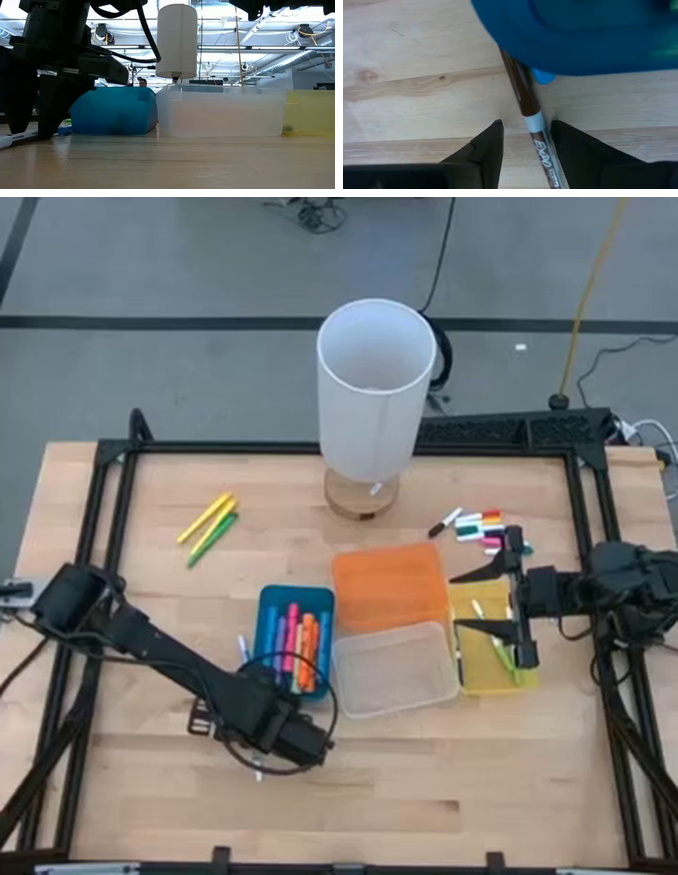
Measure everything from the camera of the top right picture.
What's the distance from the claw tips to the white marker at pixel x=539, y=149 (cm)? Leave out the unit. 1.6
